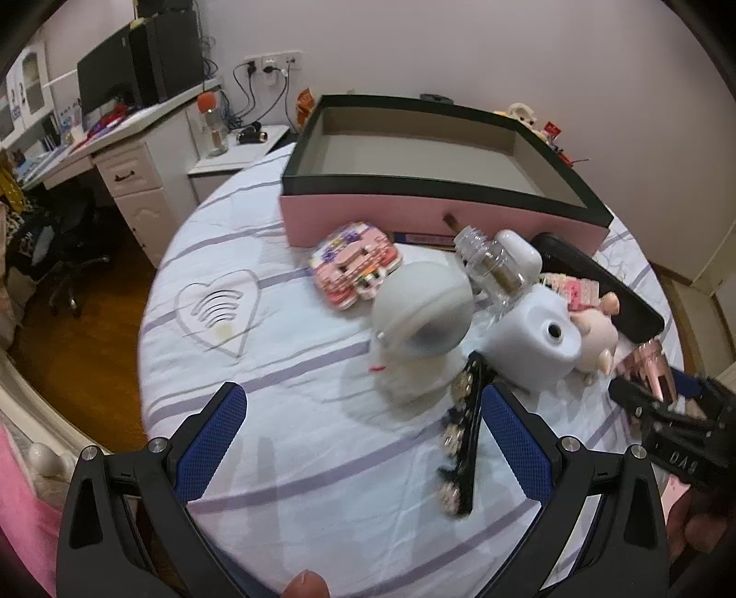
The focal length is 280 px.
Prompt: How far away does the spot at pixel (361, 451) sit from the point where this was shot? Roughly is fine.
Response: Approximately 13 centimetres

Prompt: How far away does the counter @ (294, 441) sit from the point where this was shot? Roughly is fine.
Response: Approximately 13 centimetres

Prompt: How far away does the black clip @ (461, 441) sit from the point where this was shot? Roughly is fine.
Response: Approximately 12 centimetres

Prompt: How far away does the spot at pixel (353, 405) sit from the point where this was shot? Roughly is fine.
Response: Approximately 14 centimetres

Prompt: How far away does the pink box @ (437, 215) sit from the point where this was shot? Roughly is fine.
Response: Approximately 18 centimetres

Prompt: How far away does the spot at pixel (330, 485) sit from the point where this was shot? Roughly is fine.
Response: Approximately 12 centimetres

